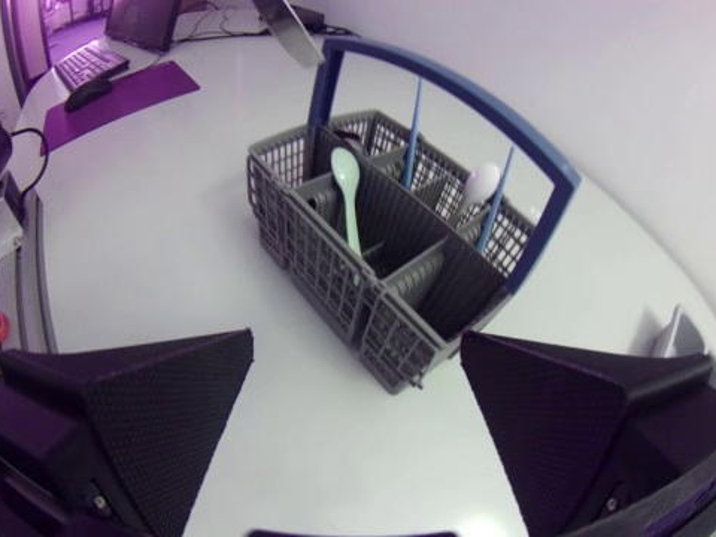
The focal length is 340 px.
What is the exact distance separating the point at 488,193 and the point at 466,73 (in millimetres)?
605

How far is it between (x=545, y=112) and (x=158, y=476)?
799mm

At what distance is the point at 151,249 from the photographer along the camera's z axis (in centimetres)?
32.1

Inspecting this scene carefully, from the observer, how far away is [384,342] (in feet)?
0.749

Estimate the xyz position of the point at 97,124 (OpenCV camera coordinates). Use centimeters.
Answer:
(-48.3, -25.7, 44.6)

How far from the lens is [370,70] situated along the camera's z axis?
69.0 cm

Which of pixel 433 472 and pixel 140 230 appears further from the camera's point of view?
pixel 140 230

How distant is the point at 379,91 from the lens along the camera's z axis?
62.0 cm

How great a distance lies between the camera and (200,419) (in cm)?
6.6

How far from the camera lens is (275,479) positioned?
0.218m

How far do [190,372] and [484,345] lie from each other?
2.97 inches

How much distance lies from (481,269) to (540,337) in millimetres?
170

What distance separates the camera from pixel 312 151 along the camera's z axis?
12.15 inches

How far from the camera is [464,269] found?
0.783ft

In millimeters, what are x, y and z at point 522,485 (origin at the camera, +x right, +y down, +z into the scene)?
(40, 53, 63)

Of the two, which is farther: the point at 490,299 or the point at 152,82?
the point at 152,82

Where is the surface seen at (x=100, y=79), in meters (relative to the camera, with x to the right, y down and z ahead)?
(-0.580, -0.411, 0.504)

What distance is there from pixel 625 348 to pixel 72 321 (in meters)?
0.647

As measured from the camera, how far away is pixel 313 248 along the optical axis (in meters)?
0.248

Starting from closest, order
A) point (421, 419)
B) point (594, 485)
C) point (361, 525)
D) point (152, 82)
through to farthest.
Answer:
point (594, 485) < point (361, 525) < point (421, 419) < point (152, 82)

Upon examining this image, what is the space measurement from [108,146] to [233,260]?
344mm

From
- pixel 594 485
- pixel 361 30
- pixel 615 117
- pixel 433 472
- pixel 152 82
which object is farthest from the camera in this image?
pixel 361 30

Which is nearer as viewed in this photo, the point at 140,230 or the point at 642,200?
the point at 140,230
